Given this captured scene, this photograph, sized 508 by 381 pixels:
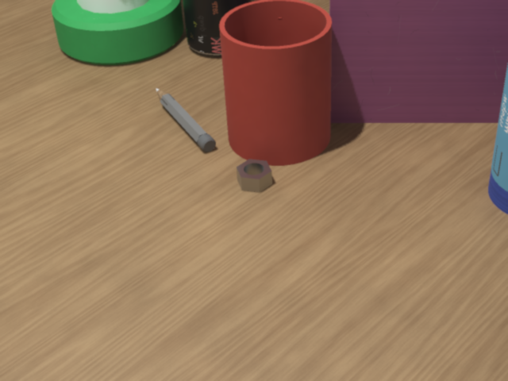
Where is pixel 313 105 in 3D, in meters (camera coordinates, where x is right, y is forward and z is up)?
(0.036, 0.495, 0.052)

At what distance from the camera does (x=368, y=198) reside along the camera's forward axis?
1.585 feet

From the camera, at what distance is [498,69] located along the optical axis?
0.517 m

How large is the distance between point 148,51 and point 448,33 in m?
0.235

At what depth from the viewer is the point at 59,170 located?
0.521m

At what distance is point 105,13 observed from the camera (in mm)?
622

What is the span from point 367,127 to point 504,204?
4.54 inches

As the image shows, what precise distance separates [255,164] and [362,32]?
0.347 ft

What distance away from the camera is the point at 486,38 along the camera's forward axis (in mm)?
504

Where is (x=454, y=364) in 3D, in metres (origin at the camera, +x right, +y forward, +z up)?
(0.093, 0.381, -0.081)

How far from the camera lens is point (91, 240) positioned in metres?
0.465

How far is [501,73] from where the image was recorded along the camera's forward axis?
20.40 inches

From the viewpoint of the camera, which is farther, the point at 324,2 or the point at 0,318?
the point at 324,2

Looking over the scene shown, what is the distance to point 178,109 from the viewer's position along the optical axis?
0.555 meters

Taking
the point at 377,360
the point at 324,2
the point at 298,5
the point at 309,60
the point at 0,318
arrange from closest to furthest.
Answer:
1. the point at 377,360
2. the point at 0,318
3. the point at 309,60
4. the point at 298,5
5. the point at 324,2

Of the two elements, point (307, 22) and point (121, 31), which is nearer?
point (307, 22)

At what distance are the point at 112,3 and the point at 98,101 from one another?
0.084 meters
